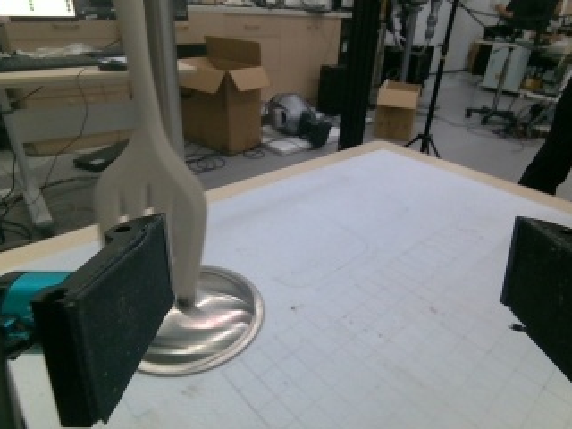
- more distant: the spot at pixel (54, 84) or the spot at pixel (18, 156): the spot at pixel (18, 156)
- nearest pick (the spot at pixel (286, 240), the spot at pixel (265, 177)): the spot at pixel (286, 240)
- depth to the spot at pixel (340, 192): 63.9 centimeters
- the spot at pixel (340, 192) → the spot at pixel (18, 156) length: 164.2 centimeters
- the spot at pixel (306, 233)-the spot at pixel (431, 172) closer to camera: the spot at pixel (306, 233)
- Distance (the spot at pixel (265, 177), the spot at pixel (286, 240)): 20.0 centimeters
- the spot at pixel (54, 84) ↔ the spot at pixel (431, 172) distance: 130.2 centimeters
